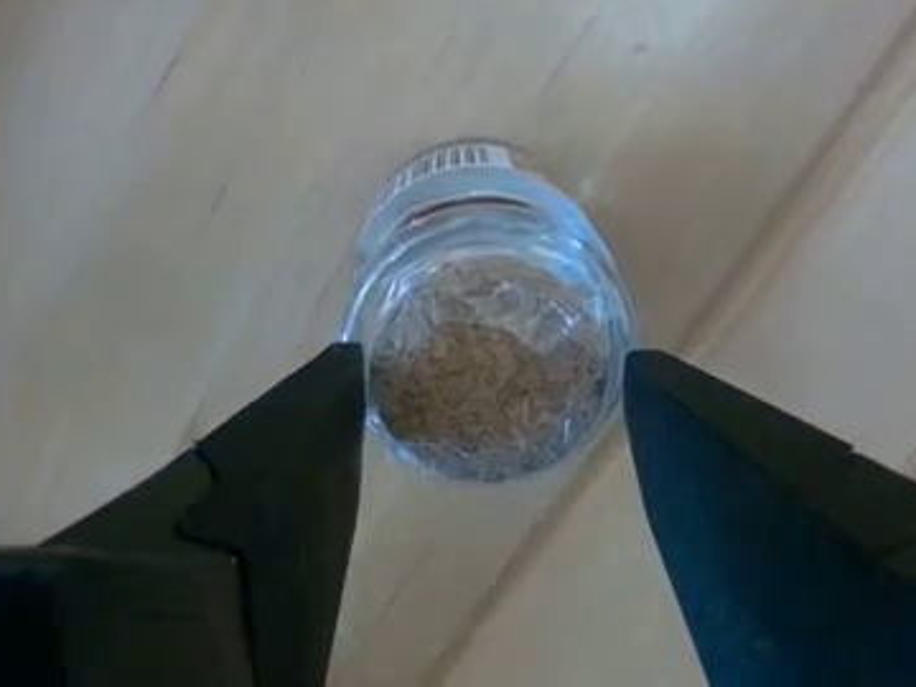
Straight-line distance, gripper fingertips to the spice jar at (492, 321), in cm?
1.3
